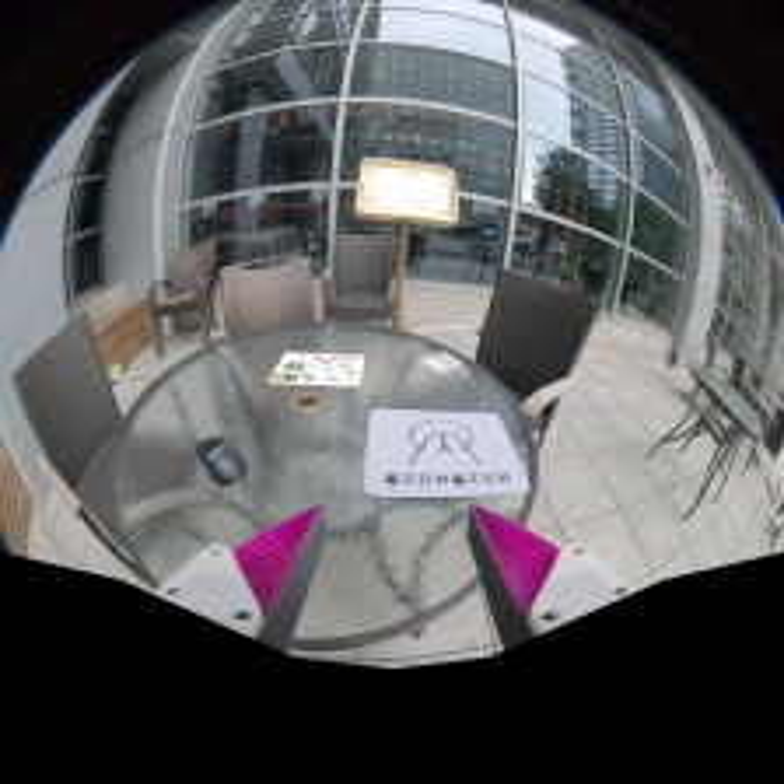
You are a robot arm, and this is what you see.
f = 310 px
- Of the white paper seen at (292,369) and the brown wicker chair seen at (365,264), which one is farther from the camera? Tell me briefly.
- Looks like the brown wicker chair.
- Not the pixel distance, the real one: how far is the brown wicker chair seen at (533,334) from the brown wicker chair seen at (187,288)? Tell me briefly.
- ~305 cm
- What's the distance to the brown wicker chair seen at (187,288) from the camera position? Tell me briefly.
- Roughly 244 cm from the viewpoint.
